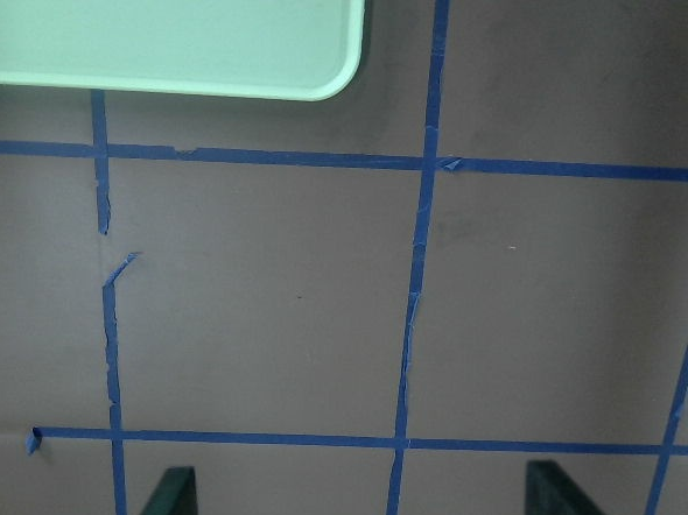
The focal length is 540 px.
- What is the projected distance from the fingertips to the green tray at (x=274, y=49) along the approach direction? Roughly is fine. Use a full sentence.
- The axial distance from the jaws to the green tray at (x=274, y=49) is 24 cm.
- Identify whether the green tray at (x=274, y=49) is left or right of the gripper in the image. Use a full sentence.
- To bring the tool in line with the green tray at (x=274, y=49), nudge it left.
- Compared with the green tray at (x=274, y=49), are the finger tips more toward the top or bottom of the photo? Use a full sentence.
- The finger tips are nearer the bottom of the photo than the green tray at (x=274, y=49).
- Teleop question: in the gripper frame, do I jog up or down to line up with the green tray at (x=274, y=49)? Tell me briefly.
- It's up.
